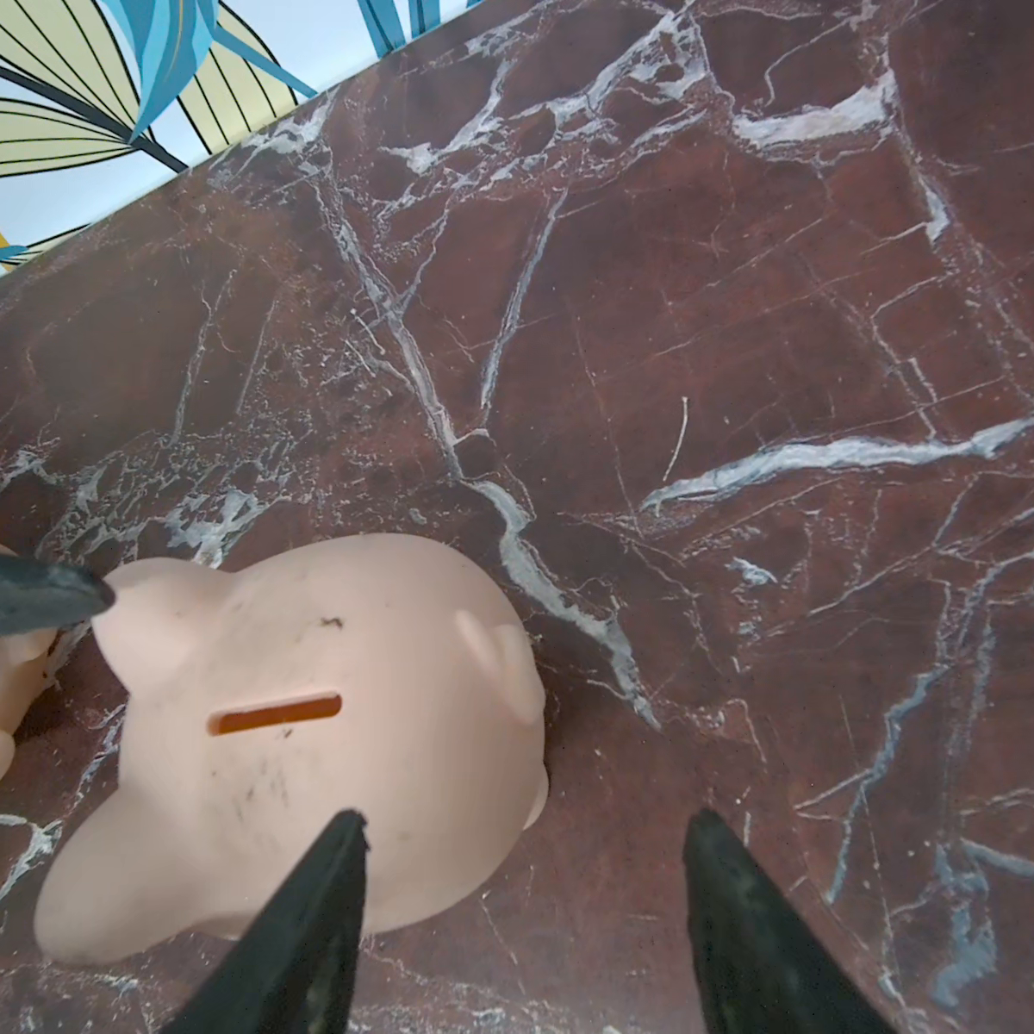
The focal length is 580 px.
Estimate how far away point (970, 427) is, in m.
0.197
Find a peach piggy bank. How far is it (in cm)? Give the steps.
Pixel: (330, 680)
Edge pixels: (120, 761), (542, 715)
Size in pixels = √((542 − 120)² + (761 − 715)²) = 424 px
True size ≈ 9.9 cm
Depth = focal length × true size / size in pixels = 580 × 9.9 / 424 = 13.5 cm
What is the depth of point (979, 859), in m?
0.161
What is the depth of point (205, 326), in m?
0.335
